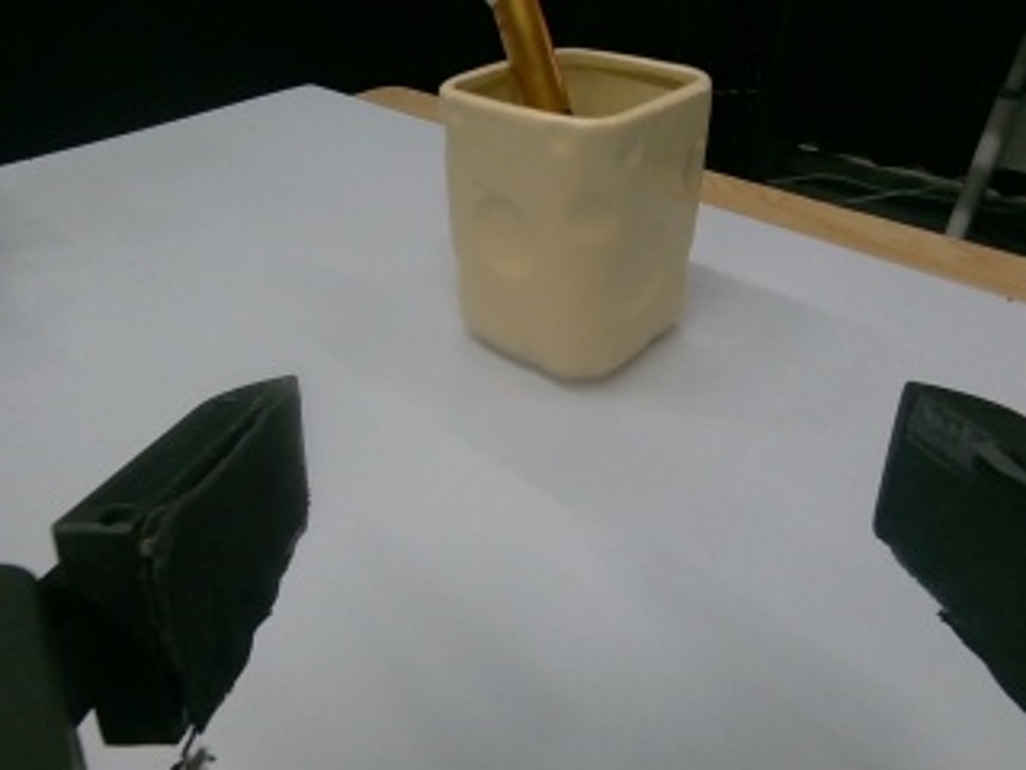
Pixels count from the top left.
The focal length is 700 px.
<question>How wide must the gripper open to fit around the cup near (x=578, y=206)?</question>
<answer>I'd estimate 0.099 m.</answer>
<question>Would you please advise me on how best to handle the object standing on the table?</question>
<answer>Please grip it gently by its sides and keep it upright so that nothing falls out.</answer>
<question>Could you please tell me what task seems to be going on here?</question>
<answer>The open gripper may be getting ready to pick something up, though the photo alone doesn't make the task certain.</answer>
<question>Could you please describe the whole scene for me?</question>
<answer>A cream-coloured, rounded-square container with dimpled sides stands on a white surface with a light wooden edge, and a golden-brown, stick-like object pokes out of its top. Two dark gripper fingers reach in from the left and right sides of the view. The background is mostly very dark, with a pale pole visible at the right.</answer>
